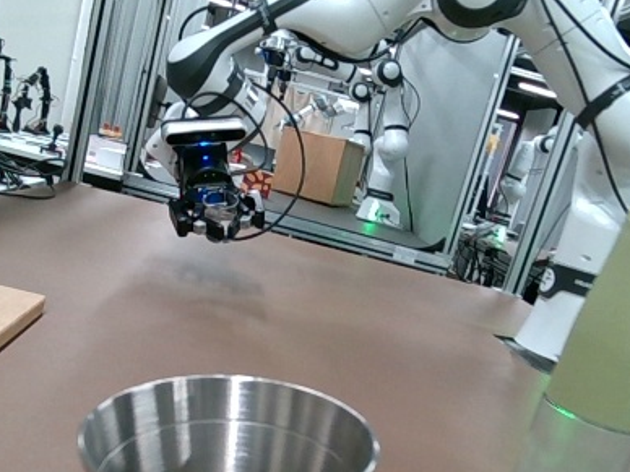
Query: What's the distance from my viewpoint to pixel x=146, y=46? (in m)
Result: It's roughly 2.256 m from the lens.
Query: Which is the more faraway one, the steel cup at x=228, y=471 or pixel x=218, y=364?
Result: Pixel x=218, y=364, it's more distant.
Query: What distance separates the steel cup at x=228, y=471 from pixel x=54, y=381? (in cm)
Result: That's roughly 38.0 cm.
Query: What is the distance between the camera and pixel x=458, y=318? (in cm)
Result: That's 114.6 cm.
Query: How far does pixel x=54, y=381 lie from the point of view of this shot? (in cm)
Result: The camera is 44.6 cm from pixel x=54, y=381.
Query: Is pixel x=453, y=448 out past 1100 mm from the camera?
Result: no
